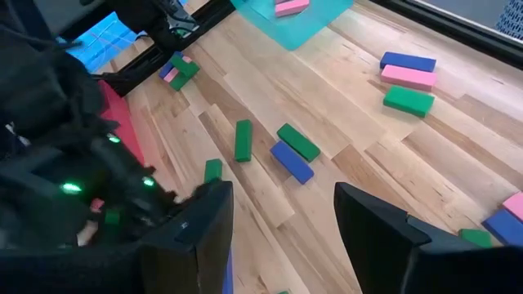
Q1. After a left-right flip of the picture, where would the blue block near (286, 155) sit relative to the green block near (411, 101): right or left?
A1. right

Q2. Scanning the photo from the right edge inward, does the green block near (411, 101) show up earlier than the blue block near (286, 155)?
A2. yes

